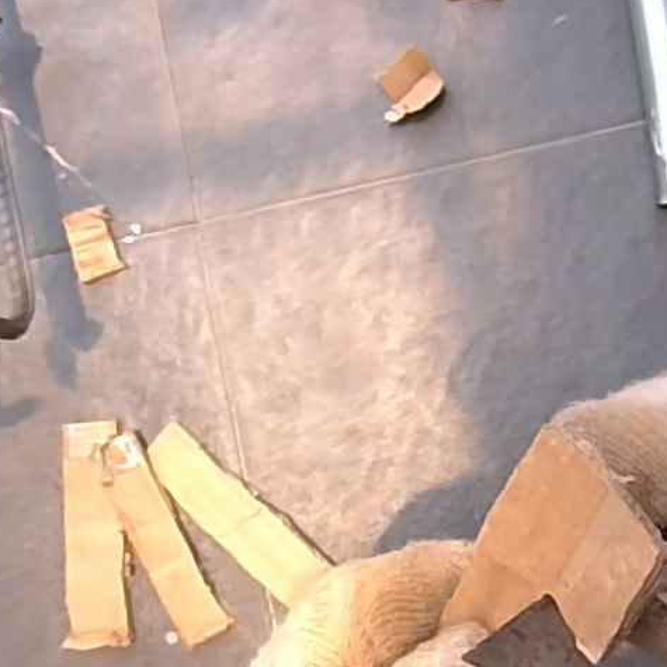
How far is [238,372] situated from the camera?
53.6 centimetres

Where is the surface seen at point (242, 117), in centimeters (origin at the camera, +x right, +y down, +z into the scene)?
(-5.7, -13.6, 53.6)

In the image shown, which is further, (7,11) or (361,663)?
(7,11)

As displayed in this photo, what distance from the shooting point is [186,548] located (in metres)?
0.525

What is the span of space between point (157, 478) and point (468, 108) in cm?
29.8

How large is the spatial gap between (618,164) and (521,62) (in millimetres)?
85

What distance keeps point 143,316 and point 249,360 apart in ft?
0.241

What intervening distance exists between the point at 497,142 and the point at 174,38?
8.46 inches

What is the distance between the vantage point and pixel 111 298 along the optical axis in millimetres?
545

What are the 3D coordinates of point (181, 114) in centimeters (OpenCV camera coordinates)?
(-9.6, -13.9, 54.2)

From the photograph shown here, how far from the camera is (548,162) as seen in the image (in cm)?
50.7

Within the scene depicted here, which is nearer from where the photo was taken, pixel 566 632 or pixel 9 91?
pixel 566 632

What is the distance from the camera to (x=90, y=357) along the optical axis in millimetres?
543

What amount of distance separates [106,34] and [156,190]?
0.105 m

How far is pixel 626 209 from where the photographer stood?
1.627ft

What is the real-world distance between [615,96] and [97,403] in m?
0.371

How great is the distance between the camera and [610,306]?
19.49 inches

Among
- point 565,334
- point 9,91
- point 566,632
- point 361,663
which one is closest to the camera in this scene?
point 566,632

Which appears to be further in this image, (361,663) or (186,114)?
(186,114)

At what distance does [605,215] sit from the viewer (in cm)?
49.9

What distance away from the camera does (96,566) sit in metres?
0.535

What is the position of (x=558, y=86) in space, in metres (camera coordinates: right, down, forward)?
(0.136, -0.149, 0.505)

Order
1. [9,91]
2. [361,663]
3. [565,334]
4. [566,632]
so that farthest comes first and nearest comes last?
[9,91], [565,334], [361,663], [566,632]
